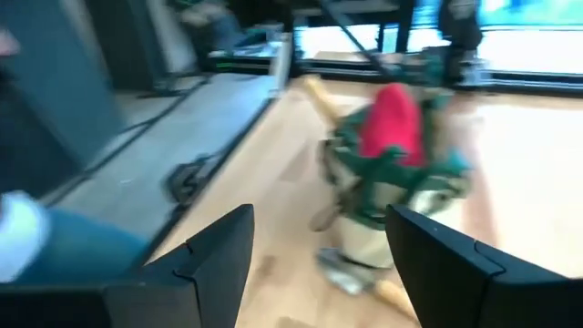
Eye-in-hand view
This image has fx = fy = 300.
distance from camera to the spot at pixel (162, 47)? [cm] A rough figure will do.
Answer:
262 cm or so.
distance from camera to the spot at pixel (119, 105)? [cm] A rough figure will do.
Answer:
259 cm or so.
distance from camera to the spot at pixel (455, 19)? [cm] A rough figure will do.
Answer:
54 cm or so.
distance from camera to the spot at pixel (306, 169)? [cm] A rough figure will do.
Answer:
48 cm or so.
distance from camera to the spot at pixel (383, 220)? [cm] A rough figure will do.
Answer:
27 cm or so.
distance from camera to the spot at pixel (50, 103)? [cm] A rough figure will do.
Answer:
166 cm or so.
